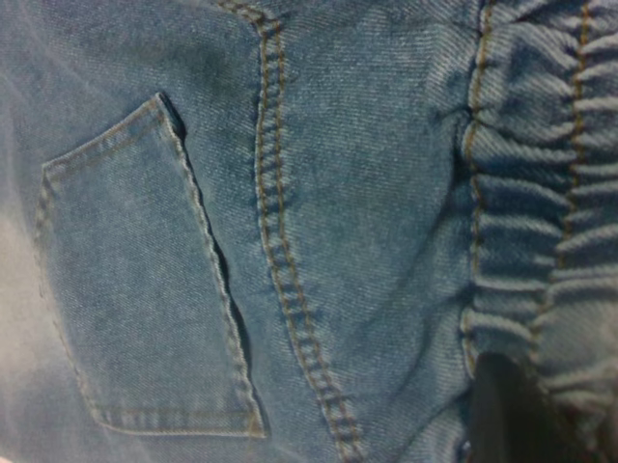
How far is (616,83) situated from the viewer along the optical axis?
0.417 ft
